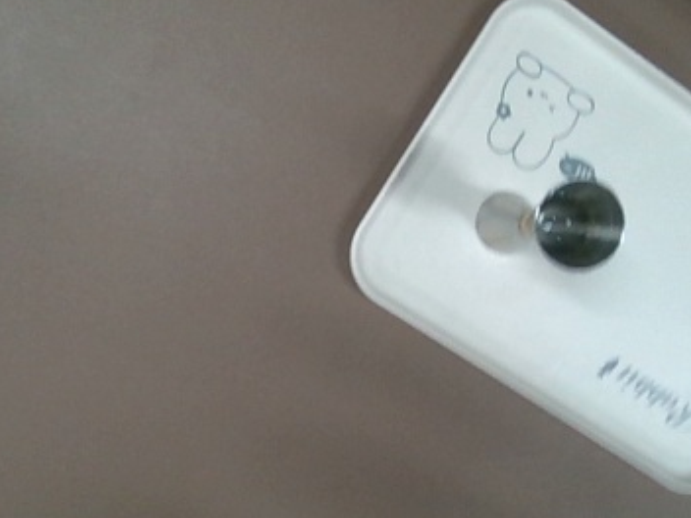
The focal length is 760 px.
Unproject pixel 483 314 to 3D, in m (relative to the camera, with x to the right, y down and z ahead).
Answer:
(0.090, 0.036, 0.490)

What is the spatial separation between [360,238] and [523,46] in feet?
0.523

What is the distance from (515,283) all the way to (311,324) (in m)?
0.135

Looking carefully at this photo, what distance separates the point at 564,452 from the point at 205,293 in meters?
0.261

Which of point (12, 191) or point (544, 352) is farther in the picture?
point (544, 352)

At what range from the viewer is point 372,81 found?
477 millimetres

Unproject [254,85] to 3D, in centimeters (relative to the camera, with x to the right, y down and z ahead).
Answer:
(-5.5, -10.5, 47.0)

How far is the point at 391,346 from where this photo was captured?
49.0cm

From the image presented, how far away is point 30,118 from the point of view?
18.04 inches

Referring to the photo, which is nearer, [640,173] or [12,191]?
[12,191]

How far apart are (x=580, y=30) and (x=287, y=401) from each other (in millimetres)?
301

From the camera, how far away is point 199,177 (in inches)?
18.51

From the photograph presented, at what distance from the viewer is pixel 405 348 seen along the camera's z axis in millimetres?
491

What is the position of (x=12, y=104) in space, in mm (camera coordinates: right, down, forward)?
(-196, -91, 457)

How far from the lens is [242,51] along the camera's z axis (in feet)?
1.536

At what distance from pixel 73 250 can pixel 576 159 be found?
32.1cm

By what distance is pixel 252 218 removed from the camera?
1.558 ft

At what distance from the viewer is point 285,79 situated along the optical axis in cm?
47.2

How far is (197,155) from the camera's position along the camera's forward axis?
469 mm

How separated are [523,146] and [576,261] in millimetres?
128
